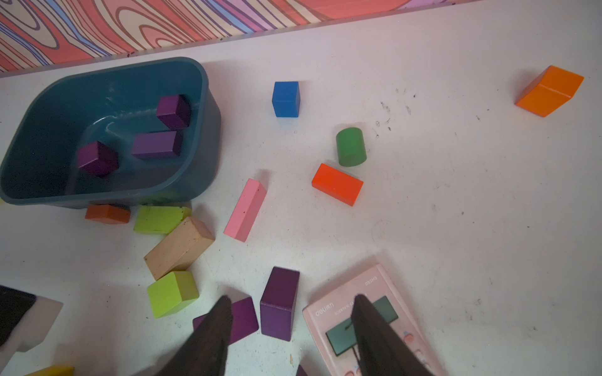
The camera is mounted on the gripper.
### To end up at the storage bin at (202, 156), should the pink calculator be nudged left or right?
Options: right | left
left

### Which side of the image would the upright purple bar at (279, 303) move toward on its way to the pink calculator, the left or the right?
Options: left | right
right

### Which way in the image, up or down, should the robot move the pink bar at (246, 209) to put it at the pink calculator?
Options: up | down
down

### Toward the pink calculator: must the pink bar at (246, 209) shift left or right in the frame?
Options: right | left
right

